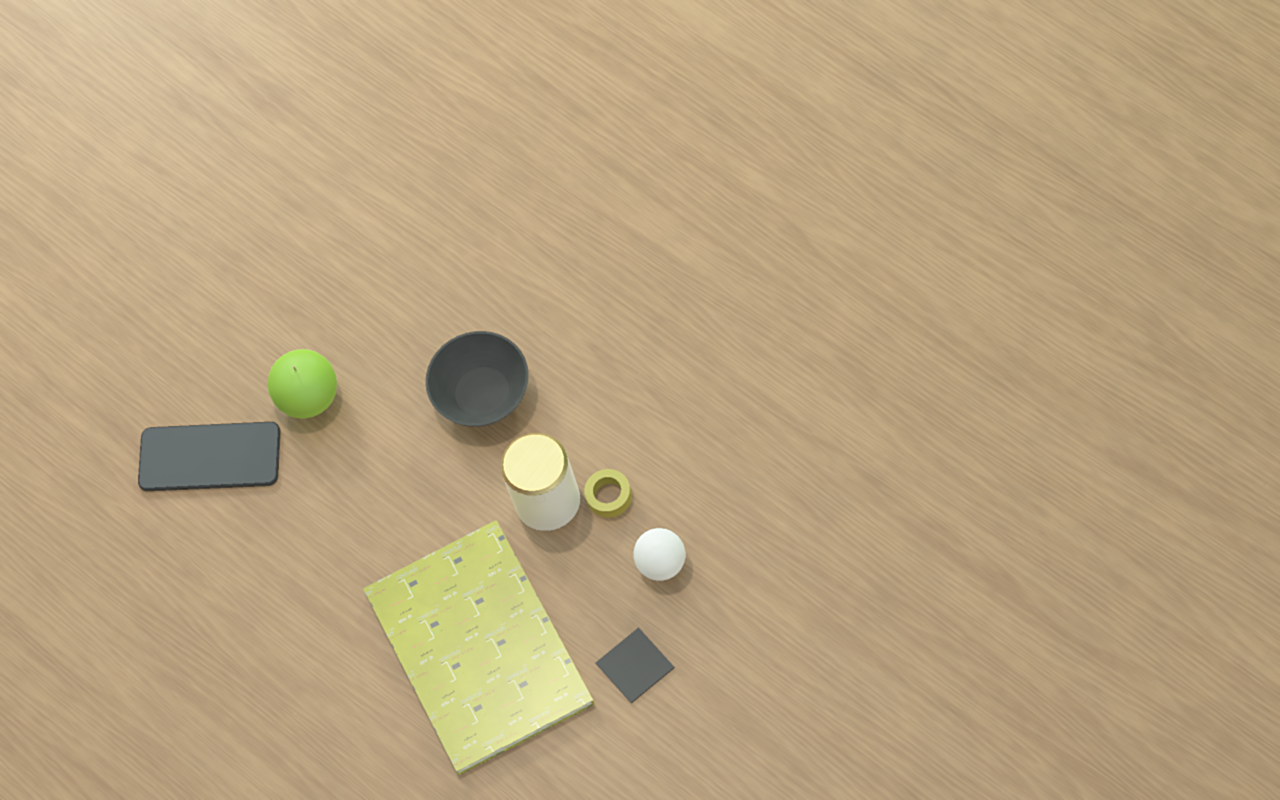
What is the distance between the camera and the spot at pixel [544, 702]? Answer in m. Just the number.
3.63
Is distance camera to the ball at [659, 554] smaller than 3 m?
No
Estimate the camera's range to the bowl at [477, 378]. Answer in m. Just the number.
3.82
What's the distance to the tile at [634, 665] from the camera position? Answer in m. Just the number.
3.65
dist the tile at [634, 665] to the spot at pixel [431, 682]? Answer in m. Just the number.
0.22
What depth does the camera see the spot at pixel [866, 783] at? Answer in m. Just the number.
3.57
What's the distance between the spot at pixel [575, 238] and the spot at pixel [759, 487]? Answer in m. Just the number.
0.38
